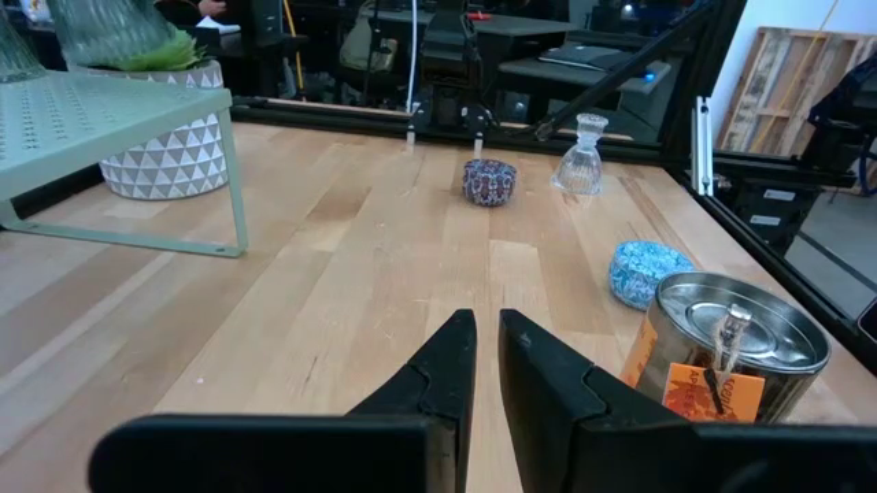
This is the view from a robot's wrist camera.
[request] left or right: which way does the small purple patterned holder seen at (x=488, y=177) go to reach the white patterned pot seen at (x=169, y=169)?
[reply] left
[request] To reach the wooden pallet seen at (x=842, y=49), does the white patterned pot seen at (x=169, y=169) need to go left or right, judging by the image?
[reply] right
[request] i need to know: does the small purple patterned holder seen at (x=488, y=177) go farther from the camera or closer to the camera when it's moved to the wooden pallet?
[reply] farther
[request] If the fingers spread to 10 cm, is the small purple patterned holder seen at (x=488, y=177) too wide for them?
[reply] No
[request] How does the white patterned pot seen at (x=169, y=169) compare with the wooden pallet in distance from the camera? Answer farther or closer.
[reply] closer
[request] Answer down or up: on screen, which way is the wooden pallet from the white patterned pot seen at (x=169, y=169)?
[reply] up
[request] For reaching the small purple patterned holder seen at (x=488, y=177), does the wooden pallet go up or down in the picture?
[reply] down
